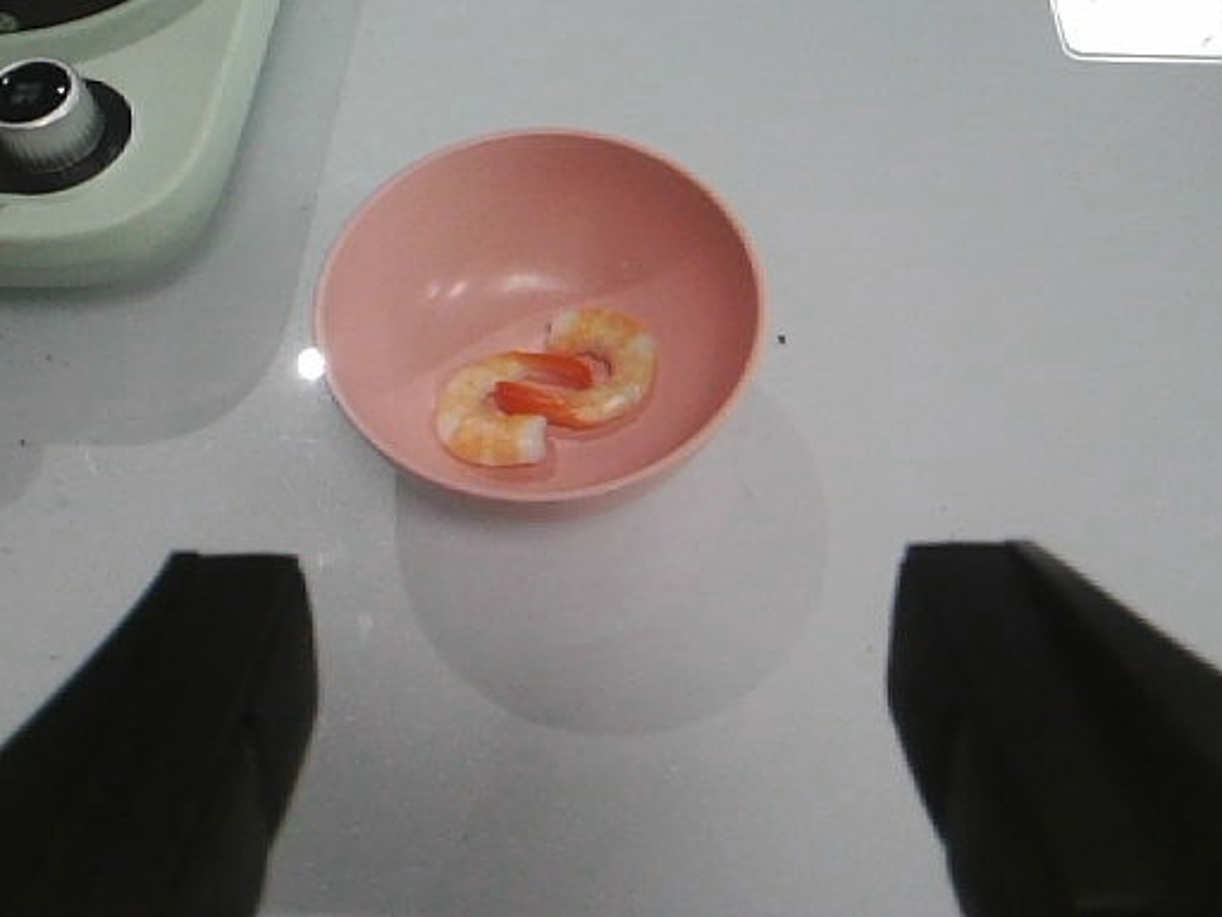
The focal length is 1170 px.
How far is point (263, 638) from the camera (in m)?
0.089
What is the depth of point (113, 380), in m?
0.409
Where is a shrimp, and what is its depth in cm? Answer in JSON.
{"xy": [597, 333], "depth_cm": 40.0}
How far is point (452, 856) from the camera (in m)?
0.325
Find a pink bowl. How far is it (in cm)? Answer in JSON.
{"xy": [507, 230], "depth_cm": 40.4}
